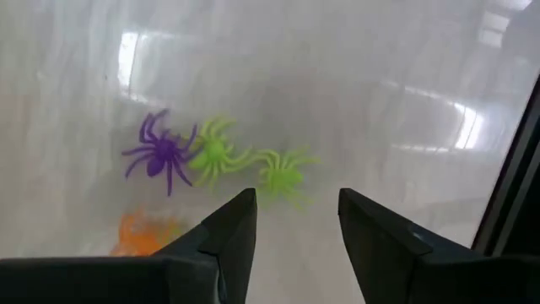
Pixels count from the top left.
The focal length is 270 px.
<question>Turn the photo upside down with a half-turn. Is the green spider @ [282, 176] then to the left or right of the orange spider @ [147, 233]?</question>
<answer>Left.</answer>
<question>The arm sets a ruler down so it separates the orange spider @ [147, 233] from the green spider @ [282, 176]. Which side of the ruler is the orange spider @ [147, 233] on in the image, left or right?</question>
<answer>Left.</answer>
